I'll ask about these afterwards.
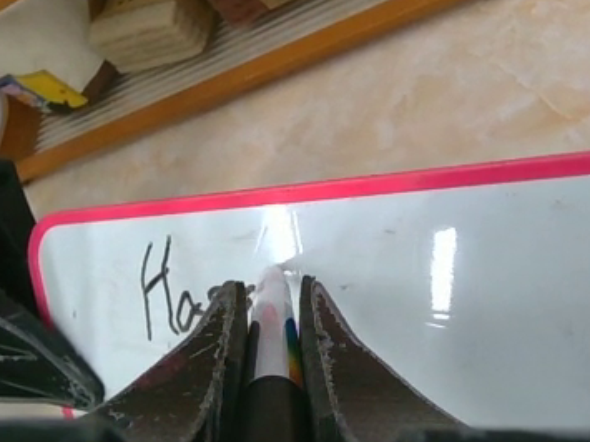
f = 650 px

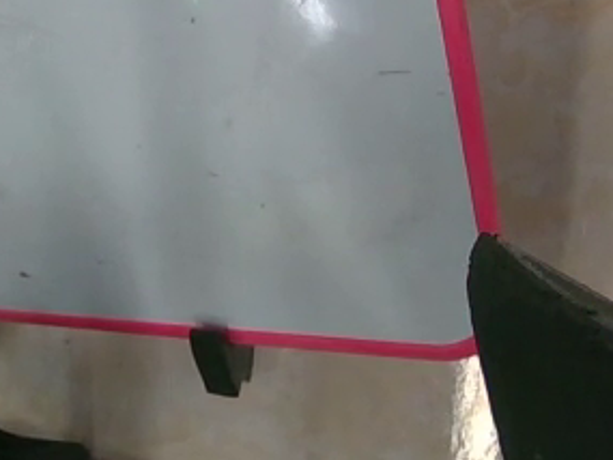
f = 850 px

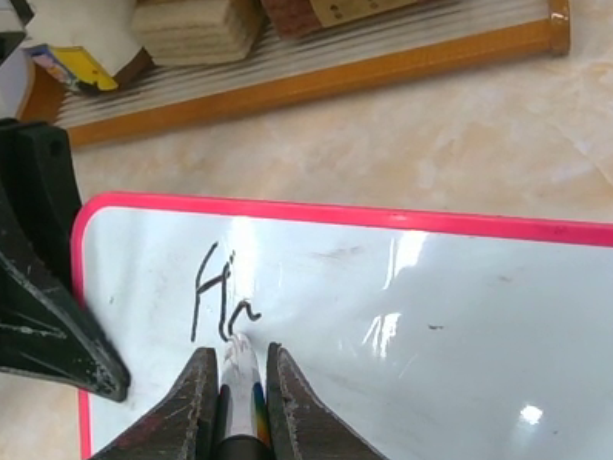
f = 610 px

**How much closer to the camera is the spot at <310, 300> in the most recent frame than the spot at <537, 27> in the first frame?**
211mm

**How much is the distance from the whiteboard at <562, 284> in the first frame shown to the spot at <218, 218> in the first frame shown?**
117mm

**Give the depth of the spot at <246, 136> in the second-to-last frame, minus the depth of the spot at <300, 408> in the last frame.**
147mm

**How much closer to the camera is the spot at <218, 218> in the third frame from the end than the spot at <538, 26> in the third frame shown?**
183mm

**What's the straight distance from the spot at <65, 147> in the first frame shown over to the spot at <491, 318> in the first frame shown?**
516mm

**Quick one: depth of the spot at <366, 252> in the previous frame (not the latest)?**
263mm

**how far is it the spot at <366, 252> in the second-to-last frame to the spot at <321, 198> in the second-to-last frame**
22mm

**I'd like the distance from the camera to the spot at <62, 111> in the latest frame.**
616mm

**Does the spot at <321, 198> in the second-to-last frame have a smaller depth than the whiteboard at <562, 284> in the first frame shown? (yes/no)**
no

